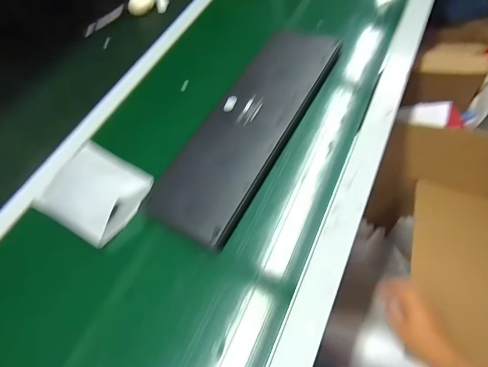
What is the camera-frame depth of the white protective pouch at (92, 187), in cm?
47.2
